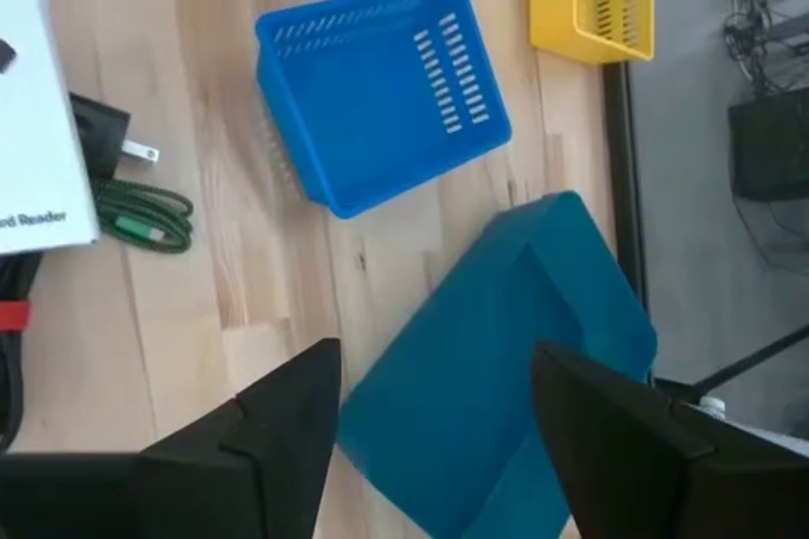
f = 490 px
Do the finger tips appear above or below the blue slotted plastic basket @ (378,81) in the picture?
Below.
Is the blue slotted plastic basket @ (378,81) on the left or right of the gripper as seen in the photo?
Left.
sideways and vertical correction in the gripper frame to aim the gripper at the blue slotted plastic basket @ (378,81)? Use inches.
0.8 in left / 2.4 in up.
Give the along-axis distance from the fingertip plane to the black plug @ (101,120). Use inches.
Approx. 5.8 in.
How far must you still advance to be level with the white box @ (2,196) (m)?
Approx. 0.102 m.
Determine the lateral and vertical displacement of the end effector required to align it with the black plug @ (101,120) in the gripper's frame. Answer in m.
0.150 m left / 0.042 m up.
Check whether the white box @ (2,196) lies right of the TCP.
No.
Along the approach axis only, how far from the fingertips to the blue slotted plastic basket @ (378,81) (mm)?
Approx. 280 mm.
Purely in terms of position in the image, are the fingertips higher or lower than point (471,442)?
Higher.
